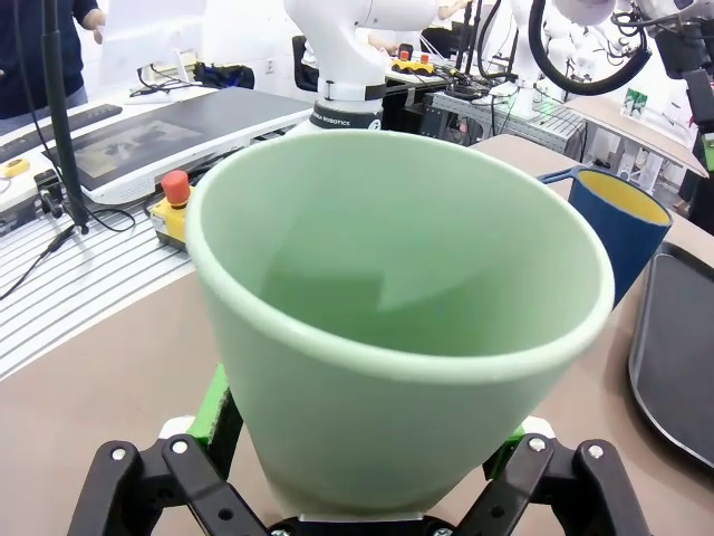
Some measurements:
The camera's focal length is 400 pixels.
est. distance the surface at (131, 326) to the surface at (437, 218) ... 22.6 centimeters
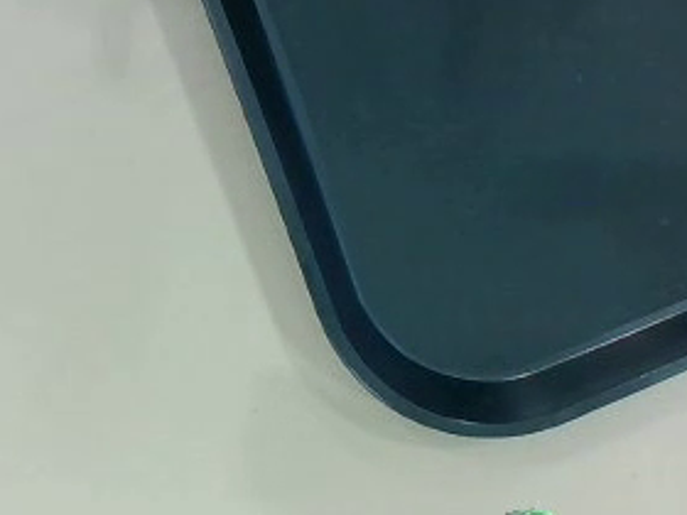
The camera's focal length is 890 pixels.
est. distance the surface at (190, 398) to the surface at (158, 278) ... 3.7 centimeters
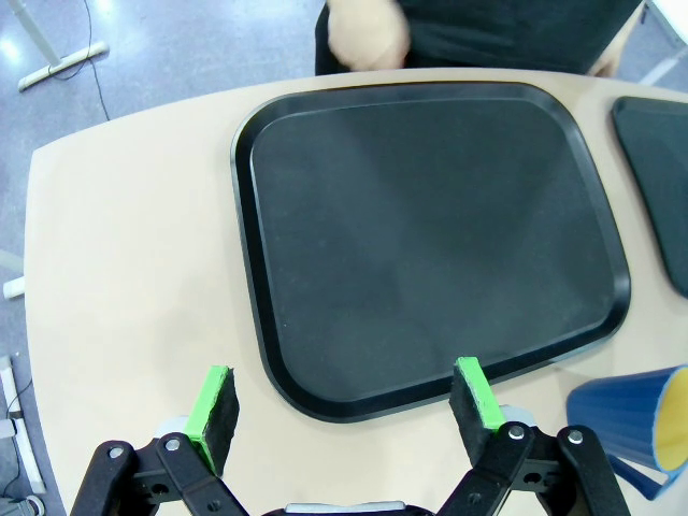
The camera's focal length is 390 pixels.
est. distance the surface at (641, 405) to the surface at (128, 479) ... 28.8 centimeters
